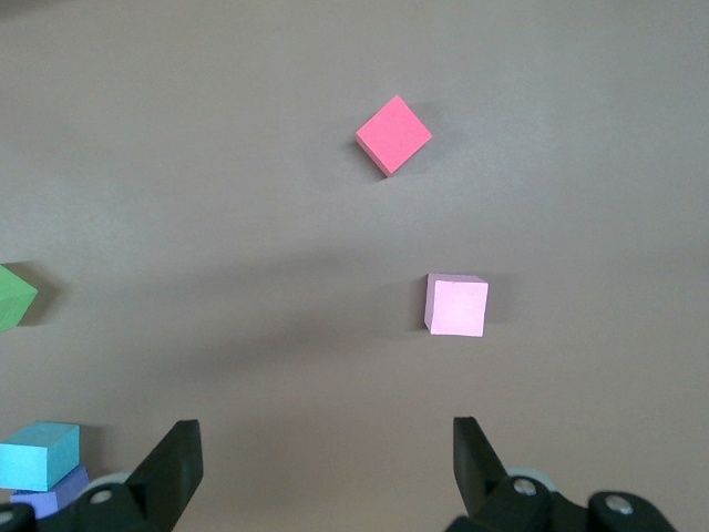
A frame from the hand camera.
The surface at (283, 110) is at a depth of 0.52 m.
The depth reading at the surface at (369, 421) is 0.57 m.
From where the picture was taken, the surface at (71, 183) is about 0.54 m away.
